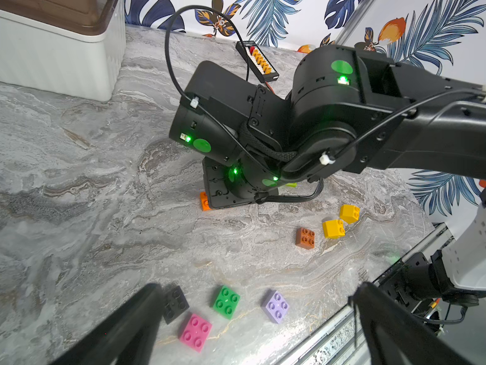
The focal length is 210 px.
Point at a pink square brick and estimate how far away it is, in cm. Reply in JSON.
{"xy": [198, 328], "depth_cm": 28.3}
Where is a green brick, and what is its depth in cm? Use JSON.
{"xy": [226, 301], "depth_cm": 30.9}
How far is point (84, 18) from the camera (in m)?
0.273
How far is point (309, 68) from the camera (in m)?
0.165
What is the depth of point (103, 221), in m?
0.306
